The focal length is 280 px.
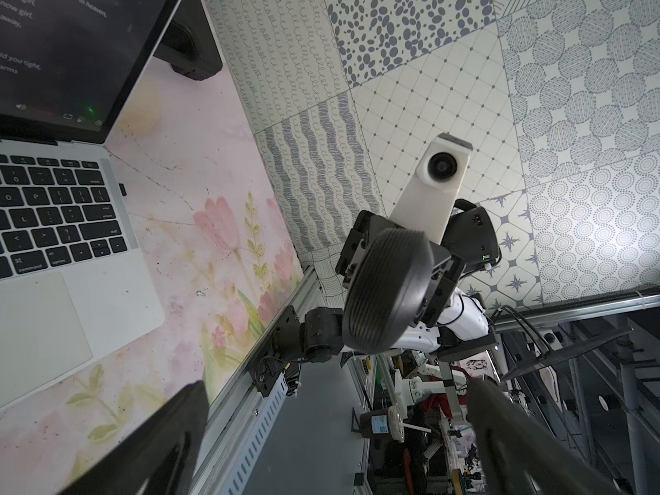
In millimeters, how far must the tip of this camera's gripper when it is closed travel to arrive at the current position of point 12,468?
301

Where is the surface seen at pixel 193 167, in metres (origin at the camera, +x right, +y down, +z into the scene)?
(-0.237, -0.131, 0.487)

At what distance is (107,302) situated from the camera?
12.00 inches

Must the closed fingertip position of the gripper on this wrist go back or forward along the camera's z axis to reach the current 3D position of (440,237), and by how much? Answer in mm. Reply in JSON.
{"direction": "forward", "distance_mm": 135}

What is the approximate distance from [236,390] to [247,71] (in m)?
0.730

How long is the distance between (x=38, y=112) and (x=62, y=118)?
1.9 cm

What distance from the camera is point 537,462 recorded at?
2.60 inches

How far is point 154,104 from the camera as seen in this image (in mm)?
436

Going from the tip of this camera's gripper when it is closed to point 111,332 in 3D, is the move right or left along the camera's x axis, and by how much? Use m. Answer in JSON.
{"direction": "left", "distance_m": 0.232}

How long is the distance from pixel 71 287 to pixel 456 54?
78.4 cm

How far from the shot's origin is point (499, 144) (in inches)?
25.64

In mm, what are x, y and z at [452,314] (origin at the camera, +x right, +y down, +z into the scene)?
(188, 96, 424)

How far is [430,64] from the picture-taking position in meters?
0.640

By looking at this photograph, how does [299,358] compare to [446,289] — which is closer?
[446,289]

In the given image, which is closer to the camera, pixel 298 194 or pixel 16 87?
pixel 16 87

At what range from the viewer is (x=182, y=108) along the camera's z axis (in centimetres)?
49.3

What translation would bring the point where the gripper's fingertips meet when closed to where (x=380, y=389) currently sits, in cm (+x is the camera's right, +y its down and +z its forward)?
(23.1, 56.5, 119.7)

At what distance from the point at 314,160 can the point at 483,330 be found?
564mm

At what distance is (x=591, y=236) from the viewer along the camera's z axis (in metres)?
0.668

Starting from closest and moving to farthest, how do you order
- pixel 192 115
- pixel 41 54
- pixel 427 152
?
pixel 427 152
pixel 41 54
pixel 192 115

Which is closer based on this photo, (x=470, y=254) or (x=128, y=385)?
(x=470, y=254)

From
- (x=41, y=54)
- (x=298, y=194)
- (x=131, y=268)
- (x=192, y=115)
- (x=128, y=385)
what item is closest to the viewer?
(x=41, y=54)

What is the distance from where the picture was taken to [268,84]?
2.462 ft

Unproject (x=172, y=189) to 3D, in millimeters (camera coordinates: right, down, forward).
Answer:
(-241, -83, 432)

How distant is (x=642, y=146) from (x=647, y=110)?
0.069 metres

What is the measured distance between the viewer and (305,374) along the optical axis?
0.666m

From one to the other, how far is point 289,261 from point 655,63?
0.882 m
